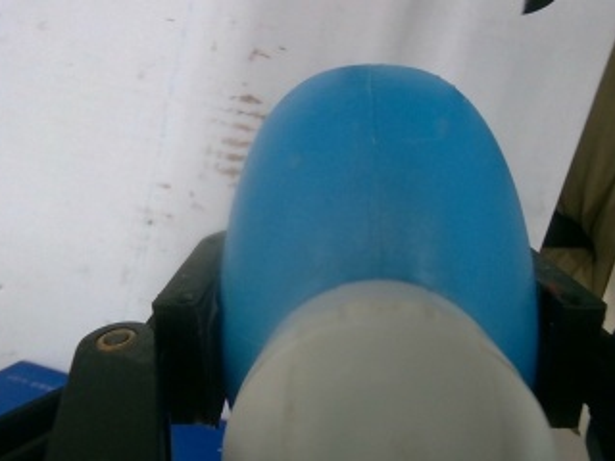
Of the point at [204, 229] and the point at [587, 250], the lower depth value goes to the point at [204, 229].
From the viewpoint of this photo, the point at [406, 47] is 297mm away.
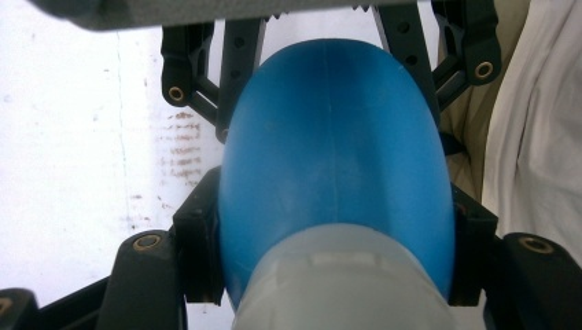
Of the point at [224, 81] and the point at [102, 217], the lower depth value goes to the point at [224, 81].
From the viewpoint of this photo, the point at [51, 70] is 284mm away.
